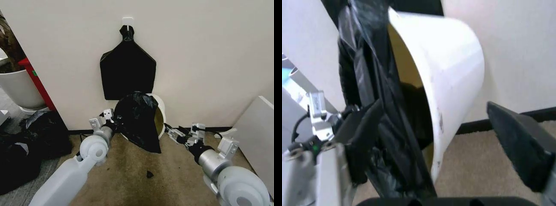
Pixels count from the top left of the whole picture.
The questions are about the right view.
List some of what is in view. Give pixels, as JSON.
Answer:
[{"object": "garbage bag", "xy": [394, 116]}]

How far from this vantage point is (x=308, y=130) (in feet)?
3.76
